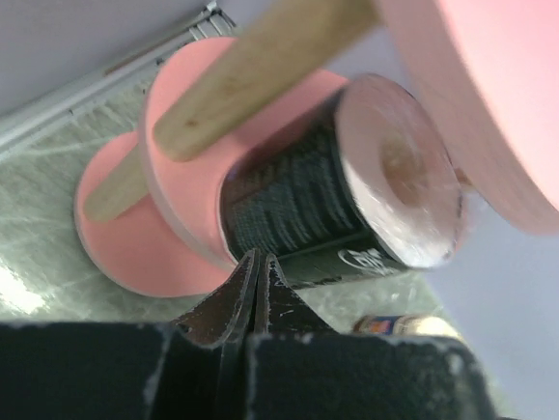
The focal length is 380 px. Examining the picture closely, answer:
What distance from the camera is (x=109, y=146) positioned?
1.208ft

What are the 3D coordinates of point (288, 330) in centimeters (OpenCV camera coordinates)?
(0.2, 2.4, 7.5)

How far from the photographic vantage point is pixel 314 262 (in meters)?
0.19

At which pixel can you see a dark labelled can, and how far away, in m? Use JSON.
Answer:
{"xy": [336, 203], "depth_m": 0.162}

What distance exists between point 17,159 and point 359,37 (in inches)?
13.45

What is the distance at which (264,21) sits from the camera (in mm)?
138

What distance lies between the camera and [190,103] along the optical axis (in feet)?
0.60

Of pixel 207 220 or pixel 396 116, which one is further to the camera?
pixel 207 220

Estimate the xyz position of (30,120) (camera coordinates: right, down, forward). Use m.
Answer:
(-0.241, -0.087, 0.361)

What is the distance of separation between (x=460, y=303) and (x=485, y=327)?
0.07m

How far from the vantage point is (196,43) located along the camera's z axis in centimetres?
25.3

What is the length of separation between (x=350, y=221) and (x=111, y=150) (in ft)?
0.95

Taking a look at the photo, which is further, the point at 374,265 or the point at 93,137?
the point at 93,137

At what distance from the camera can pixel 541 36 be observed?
13.7 cm

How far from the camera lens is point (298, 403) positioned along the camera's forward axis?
30 millimetres

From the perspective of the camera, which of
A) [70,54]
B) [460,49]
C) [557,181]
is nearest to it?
[460,49]

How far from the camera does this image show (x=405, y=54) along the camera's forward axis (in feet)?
0.33

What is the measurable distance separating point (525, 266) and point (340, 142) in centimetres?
58.5
